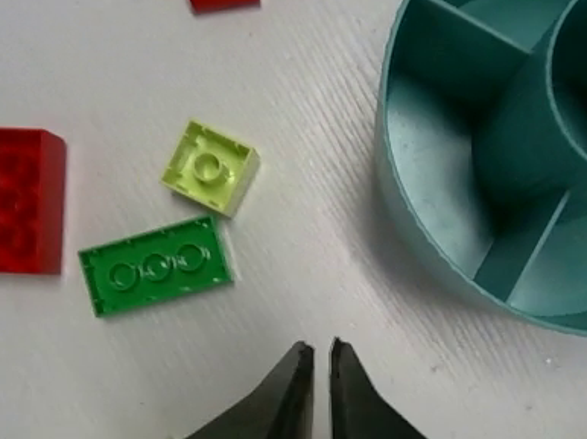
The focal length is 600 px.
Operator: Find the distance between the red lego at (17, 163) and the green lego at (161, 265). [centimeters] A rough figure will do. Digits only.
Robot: 8
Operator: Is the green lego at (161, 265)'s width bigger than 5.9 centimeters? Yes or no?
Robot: No
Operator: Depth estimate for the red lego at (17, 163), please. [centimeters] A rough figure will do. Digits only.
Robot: 26
